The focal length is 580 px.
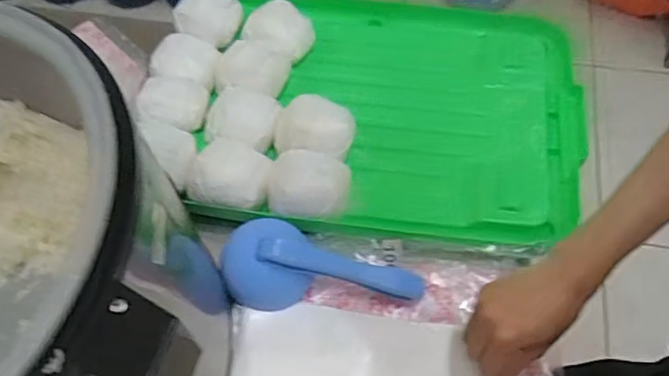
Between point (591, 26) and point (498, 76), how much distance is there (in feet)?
4.187

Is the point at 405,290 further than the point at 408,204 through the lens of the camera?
No

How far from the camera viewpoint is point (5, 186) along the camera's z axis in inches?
20.11

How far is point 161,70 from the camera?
71.0 cm

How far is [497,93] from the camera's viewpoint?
0.741 meters

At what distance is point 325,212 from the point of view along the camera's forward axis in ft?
2.069

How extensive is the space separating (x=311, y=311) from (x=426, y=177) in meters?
0.207

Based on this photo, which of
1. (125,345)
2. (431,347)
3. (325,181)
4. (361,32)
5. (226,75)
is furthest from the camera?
(361,32)

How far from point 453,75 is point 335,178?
0.243 meters

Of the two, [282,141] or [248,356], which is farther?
[282,141]

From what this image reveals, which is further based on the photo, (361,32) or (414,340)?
(361,32)

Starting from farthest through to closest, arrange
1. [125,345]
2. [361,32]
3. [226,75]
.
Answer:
[361,32] → [226,75] → [125,345]

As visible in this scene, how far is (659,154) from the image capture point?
458 mm

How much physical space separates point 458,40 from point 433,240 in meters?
0.320

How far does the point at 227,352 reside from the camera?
57.7 centimetres

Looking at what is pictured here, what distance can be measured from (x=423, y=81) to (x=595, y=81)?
118.3cm

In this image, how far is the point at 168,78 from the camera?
2.327 feet

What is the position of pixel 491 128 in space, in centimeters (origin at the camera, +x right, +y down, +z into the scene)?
(19.0, -7.2, 71.7)

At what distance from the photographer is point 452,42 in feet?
2.613

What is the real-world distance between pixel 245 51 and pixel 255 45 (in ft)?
0.062

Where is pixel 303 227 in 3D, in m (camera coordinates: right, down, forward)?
(-0.034, 0.043, 0.634)

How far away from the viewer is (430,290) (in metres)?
0.600

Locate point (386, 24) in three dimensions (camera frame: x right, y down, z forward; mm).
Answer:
(72, -229, 824)
